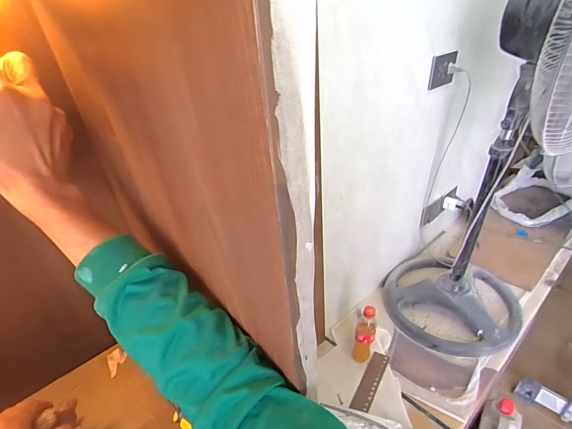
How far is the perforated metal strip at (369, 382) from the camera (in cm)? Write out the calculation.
Edges: (382, 354), (357, 410)
True size ≈ 16.3 cm
Size in the image = √((382 - 357)² + (410 - 354)²) = 61 px
Focal length ≈ 340 px
Depth = focal length × true size / size in the image = 340 × 16.3 / 61 = 90.9 cm
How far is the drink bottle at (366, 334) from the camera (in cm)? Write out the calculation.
Edges: (369, 305), (361, 363)
True size ≈ 15.2 cm
Size in the image = √((369 - 361)² + (363 - 305)²) = 59 px
Depth = focal length × true size / size in the image = 340 × 15.2 / 59 = 87.6 cm
